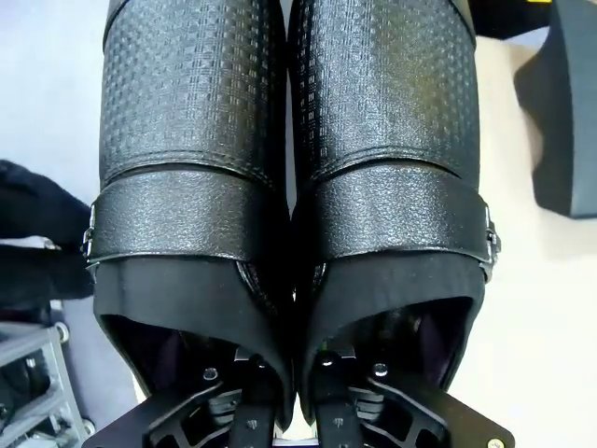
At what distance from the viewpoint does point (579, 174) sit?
258 mm

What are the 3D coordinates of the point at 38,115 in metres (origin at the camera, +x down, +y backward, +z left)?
(-0.543, -1.208, 1.236)

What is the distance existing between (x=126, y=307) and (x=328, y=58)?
0.099 m

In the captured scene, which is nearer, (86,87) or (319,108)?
(319,108)

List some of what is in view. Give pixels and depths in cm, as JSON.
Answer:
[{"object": "textured uppers", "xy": [191, 112], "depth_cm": 9.4}]

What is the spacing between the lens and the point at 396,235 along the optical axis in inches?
3.57

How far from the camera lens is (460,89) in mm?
100

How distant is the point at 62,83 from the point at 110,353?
125.4 centimetres

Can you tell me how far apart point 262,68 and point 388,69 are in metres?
0.041

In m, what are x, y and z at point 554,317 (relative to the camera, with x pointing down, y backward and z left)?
(0.111, -0.327, -0.323)

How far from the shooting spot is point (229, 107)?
0.097 meters

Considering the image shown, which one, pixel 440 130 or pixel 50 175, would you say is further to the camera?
pixel 50 175

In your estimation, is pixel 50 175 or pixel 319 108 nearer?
pixel 319 108

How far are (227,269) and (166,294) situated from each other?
0.73 inches

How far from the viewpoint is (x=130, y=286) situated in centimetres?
8.8

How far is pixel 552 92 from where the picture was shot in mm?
267

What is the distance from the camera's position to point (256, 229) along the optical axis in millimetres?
98

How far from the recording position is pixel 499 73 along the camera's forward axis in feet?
1.082
